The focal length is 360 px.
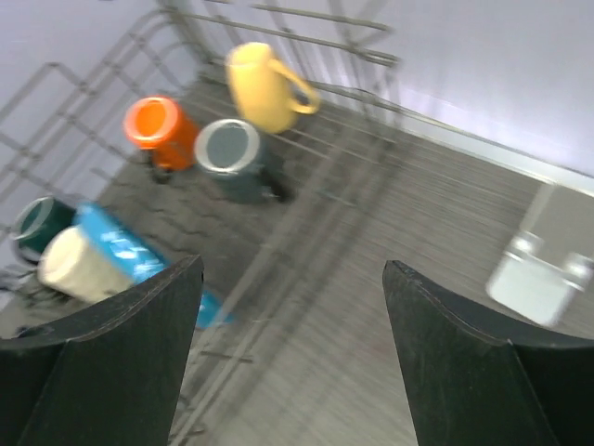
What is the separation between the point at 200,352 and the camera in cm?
46.8

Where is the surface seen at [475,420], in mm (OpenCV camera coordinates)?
(37, 41, 74)

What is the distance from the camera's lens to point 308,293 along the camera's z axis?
0.464 m

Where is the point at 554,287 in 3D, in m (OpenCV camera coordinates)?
(0.265, 0.067, 0.372)

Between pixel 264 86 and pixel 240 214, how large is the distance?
7.17 inches

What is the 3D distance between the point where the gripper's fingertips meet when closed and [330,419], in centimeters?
31.7

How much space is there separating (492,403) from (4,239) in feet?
2.380

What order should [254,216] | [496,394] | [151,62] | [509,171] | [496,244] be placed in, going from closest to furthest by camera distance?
1. [496,394]
2. [496,244]
3. [509,171]
4. [254,216]
5. [151,62]

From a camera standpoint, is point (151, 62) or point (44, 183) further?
point (151, 62)

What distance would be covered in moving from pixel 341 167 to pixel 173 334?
0.440 m

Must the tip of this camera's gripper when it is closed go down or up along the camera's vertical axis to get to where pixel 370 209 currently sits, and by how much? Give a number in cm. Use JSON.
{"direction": "up", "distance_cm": 3.5}

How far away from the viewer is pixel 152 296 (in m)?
0.098

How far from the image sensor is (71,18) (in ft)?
1.789

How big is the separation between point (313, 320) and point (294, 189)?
18.8 cm

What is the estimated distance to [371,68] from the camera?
1.612 ft

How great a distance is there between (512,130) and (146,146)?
1.626ft

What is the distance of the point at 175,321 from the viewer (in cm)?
11.6

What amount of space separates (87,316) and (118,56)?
0.646 metres

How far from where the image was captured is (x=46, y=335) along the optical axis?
2.68 inches

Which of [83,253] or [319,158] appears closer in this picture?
[83,253]

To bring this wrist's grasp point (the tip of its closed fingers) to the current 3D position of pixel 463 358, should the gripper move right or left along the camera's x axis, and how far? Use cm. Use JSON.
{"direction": "right", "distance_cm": 3.8}

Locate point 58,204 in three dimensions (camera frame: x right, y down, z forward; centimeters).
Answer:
(-34.3, -2.5, 51.4)

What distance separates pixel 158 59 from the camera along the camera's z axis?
642 mm

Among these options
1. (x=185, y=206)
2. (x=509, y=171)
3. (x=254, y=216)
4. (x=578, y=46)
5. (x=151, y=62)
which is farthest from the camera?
(x=151, y=62)

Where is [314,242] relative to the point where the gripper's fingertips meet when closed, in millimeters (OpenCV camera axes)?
(24, 8, 342)

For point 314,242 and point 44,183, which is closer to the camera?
point 314,242

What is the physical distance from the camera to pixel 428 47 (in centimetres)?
45.8
